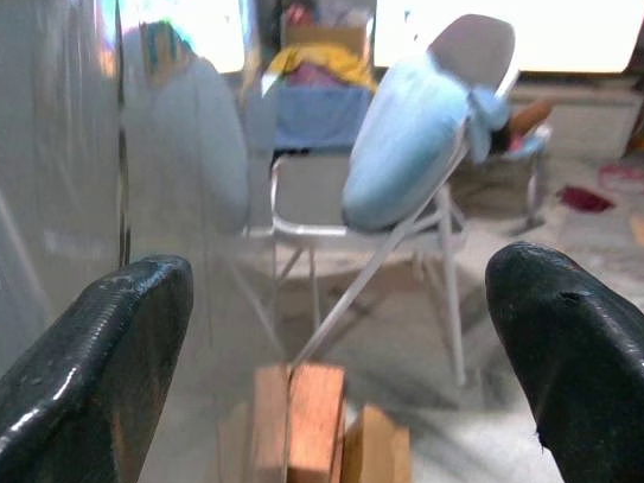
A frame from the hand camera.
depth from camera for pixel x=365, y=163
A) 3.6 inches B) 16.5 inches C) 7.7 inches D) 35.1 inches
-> D)
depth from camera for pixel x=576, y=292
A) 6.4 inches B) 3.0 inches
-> B)
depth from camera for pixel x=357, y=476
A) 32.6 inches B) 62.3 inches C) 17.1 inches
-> A)
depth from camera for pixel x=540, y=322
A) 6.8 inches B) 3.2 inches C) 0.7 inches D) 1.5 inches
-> B)
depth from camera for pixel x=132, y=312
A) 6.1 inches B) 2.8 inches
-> B)
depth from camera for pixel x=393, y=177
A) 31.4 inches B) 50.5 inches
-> A)
